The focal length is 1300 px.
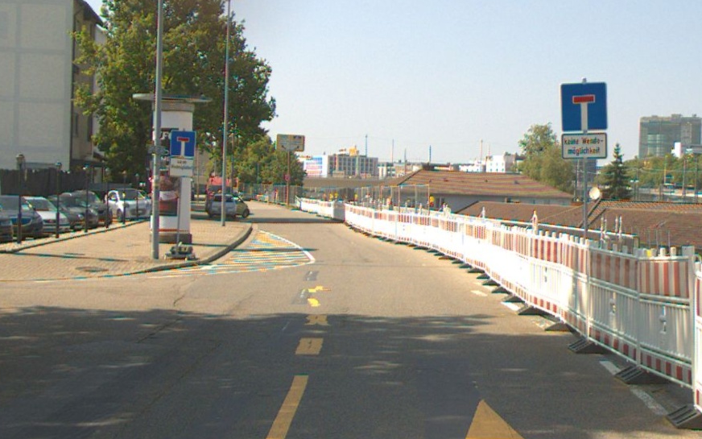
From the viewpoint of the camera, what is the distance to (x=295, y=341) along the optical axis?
46.5ft

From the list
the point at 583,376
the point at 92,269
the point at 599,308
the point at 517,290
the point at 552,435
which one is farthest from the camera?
the point at 92,269

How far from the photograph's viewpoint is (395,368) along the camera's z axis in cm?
1205

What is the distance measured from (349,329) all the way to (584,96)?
425 cm

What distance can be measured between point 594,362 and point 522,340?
2093 millimetres

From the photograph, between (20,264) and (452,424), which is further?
(20,264)

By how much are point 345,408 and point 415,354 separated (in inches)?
137

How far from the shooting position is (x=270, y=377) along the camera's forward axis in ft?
38.1

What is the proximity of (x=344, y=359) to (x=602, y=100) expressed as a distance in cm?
587

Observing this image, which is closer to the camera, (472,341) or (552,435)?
(552,435)

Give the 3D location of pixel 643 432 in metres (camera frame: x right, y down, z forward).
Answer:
(2.00, 1.39, 8.80)

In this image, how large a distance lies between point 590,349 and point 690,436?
458 cm

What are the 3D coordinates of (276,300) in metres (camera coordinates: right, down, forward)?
(-1.15, 1.19, 20.31)

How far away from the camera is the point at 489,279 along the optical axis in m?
26.2

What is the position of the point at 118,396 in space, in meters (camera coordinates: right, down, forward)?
(-1.85, 1.36, 10.60)

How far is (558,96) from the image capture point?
658 inches

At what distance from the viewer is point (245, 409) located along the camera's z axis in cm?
989

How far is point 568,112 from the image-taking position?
1671 centimetres

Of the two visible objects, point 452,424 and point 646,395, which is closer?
point 452,424

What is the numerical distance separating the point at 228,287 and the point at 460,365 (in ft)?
37.6

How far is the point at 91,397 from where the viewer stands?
35.1ft

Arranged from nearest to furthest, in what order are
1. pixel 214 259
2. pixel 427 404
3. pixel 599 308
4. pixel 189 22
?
1. pixel 427 404
2. pixel 599 308
3. pixel 214 259
4. pixel 189 22

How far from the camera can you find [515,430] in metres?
8.86
